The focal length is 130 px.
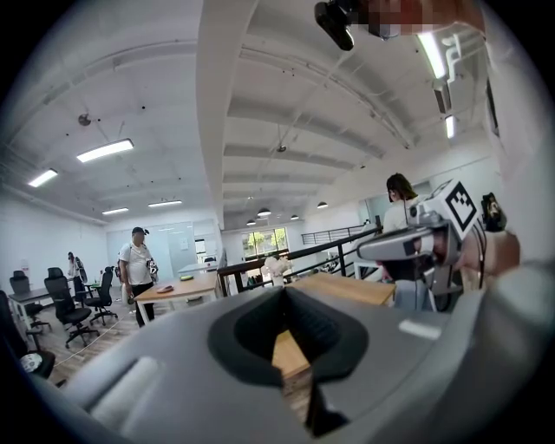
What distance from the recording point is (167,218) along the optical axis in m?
4.462

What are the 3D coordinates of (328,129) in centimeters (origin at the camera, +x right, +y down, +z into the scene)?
(130.3, -248.4, 299.6)

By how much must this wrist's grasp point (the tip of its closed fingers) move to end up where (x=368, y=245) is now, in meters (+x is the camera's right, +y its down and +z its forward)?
(0.120, -0.018, 0.057)

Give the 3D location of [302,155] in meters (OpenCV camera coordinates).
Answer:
(0.786, -2.329, 4.310)

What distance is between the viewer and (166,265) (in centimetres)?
410.1

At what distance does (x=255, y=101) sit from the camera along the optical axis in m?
1.946

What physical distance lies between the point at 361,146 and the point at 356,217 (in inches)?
138.96

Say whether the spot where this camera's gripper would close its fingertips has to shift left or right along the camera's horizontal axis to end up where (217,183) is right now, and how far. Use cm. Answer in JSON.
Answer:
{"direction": "left", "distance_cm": 99.8}

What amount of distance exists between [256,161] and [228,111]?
2241mm

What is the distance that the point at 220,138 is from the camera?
40.61 inches

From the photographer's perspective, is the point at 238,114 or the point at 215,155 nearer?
the point at 215,155

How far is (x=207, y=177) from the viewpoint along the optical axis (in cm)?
163.3

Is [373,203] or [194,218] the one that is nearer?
[194,218]

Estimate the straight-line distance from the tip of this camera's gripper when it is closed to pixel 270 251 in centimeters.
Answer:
682.7

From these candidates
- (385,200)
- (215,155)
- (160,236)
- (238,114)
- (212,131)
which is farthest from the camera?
(385,200)

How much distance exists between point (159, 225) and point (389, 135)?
360.79 inches

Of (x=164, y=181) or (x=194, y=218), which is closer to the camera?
(x=164, y=181)

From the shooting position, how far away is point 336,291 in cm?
85.7

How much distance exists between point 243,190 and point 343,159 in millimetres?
4727

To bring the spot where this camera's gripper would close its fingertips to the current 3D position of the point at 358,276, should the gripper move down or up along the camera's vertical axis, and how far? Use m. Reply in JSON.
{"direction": "down", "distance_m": 0.649}

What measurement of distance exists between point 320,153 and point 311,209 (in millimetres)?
3440

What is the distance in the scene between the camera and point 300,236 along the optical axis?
7278mm

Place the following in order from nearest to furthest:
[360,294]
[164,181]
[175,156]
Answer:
[360,294], [175,156], [164,181]

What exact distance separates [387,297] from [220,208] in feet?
11.829

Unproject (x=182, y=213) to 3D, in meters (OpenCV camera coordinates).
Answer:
(-4.129, -0.322, 4.801)

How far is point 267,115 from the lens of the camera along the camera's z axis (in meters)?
2.268

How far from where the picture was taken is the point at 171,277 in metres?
4.120
